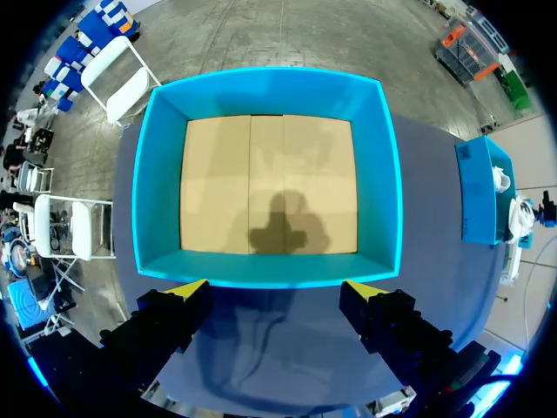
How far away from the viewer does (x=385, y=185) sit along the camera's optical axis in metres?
0.234

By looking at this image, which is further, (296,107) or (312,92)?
(296,107)

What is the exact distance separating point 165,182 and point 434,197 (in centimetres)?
61.2

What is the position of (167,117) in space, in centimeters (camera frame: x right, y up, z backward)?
(-20.0, 17.4, -25.9)

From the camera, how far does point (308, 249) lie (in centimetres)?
33.7

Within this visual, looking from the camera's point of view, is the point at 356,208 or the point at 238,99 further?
the point at 356,208

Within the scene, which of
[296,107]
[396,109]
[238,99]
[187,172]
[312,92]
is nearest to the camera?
[312,92]

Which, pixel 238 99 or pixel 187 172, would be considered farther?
pixel 187 172

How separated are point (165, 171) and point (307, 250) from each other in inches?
11.83

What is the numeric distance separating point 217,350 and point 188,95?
554 mm

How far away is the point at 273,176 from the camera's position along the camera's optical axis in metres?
0.339

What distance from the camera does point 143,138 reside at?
20.6 cm

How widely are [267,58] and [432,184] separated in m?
1.670

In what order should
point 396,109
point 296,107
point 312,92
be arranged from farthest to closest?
point 396,109, point 296,107, point 312,92

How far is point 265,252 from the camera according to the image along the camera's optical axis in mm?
338

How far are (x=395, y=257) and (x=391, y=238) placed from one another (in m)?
0.028

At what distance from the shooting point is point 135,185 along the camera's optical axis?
204 millimetres

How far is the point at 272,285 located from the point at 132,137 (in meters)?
0.493

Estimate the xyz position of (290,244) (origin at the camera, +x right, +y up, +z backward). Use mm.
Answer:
(24, -57, -338)

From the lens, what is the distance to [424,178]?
346 millimetres

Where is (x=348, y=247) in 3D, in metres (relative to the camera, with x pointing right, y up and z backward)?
(0.140, -0.067, -0.337)

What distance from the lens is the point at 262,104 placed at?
0.306m

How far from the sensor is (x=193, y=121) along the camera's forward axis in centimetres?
33.7
